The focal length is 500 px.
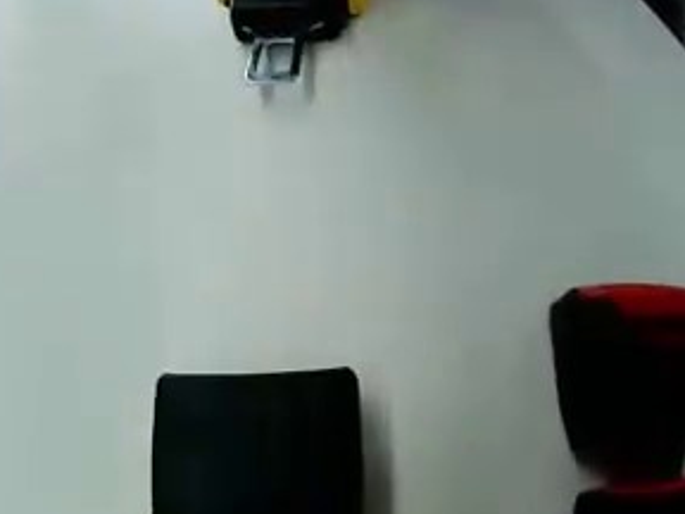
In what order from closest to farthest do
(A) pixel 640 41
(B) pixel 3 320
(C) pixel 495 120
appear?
(B) pixel 3 320 → (C) pixel 495 120 → (A) pixel 640 41

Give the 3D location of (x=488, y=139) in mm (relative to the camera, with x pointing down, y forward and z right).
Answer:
(-46, 187, 57)

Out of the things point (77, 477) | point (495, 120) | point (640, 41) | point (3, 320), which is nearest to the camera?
point (77, 477)

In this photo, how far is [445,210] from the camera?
172mm

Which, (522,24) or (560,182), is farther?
(522,24)

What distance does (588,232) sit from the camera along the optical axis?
167mm

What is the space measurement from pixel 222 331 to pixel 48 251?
8.4 cm

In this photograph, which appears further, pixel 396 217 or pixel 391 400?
pixel 396 217

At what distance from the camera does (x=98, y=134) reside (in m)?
0.202

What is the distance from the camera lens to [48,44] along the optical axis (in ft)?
0.817

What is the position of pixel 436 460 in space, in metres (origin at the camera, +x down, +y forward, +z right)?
(0.056, 0.133, 0.028)

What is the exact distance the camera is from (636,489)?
0.330 feet

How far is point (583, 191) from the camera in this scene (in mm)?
175

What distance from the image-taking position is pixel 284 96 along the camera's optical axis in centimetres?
20.3

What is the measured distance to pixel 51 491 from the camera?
0.129 meters

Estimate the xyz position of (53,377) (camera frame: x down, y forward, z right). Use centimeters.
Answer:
(3.9, 14.9, -9.9)

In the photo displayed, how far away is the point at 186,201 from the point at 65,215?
0.176 feet

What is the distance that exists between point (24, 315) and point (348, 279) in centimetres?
12.1

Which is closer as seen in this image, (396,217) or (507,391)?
(507,391)

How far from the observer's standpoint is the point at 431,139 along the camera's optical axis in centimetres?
18.8

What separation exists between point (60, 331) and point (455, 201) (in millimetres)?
147

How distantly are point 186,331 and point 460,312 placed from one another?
3.43 inches

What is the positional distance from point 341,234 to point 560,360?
81mm
